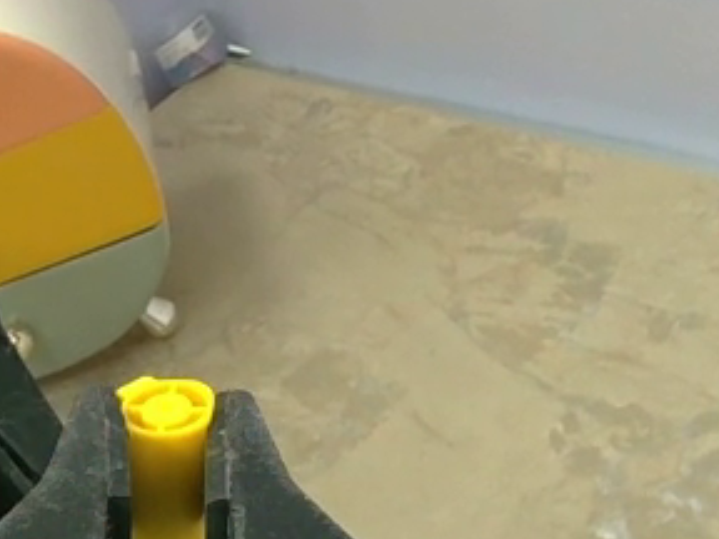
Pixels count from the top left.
Measured from the camera, the point at (x=278, y=205) is 76.3 cm away.
A string stretched from the point at (x=43, y=333) to the point at (x=71, y=293) would measure 3.4 cm.
Along the camera's viewing axis, the point at (x=101, y=243) is 61.1 cm out.
The estimated distance from the point at (x=101, y=243) to the point at (x=625, y=400) is 29.5 cm.
Looking through the camera, the point at (x=43, y=333) is about 63.6 cm away.
